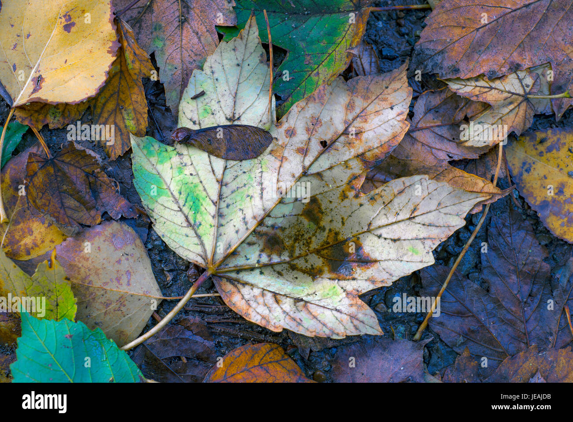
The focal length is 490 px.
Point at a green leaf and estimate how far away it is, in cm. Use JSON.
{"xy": [68, 353], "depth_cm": 17.3}
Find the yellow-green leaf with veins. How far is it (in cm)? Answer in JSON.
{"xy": [298, 199], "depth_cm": 18.3}
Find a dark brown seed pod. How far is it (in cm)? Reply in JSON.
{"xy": [226, 140], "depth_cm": 18.6}
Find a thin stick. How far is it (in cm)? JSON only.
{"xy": [460, 255], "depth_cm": 21.1}
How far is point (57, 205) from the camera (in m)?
0.20
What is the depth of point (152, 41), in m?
0.20
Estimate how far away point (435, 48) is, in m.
0.21
